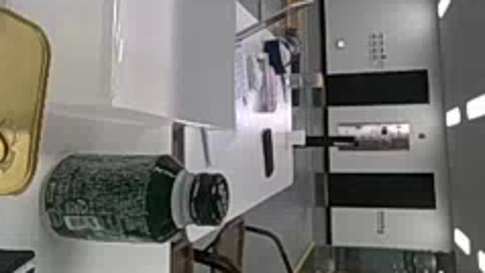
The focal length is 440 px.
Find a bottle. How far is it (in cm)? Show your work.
Pixel: (121, 198)
Edges: (43, 198), (227, 198)
Apparent size = 227 - 43 = 184 px
Actual size ≈ 13.7 cm
Depth = focal length · actual size / apparent size = 440 · 13.7 / 184 = 32.8 cm
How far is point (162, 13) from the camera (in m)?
0.529
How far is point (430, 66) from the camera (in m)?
7.376
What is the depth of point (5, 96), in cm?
24.2
